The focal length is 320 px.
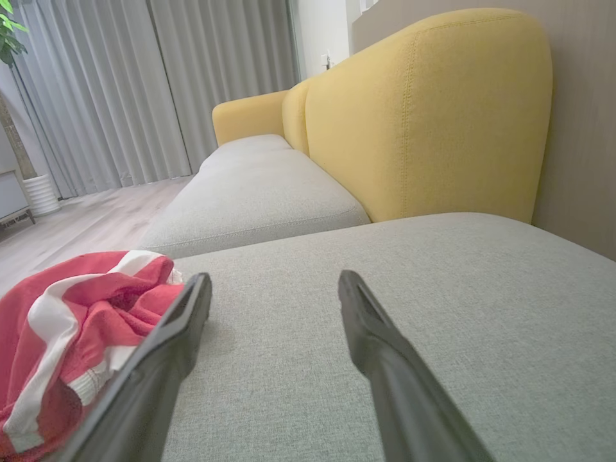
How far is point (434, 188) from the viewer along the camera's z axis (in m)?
0.66

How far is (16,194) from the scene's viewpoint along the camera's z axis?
2461 mm

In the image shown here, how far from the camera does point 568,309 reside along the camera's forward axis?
0.28 metres

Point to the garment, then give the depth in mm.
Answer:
[51,321], 205 mm

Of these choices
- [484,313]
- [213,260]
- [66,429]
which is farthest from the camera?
[213,260]

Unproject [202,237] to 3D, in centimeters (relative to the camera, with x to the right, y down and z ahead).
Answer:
(-23.8, 1.3, 69.5)

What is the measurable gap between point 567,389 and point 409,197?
49.1 cm

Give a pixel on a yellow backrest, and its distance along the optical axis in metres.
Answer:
(425, 115), 0.612 metres

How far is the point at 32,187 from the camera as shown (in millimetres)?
2737

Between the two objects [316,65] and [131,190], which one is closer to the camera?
[316,65]

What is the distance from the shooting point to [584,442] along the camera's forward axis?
0.18m

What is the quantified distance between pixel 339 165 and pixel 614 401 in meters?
0.91

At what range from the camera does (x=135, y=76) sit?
3.34 m

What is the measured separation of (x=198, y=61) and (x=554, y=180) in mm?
3652

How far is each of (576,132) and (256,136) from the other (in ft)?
8.06

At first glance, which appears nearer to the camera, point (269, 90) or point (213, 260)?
point (213, 260)

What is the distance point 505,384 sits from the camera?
22.3 centimetres

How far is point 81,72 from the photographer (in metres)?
3.22

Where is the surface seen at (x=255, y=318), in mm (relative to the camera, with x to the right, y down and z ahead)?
(-52, 87, 304)
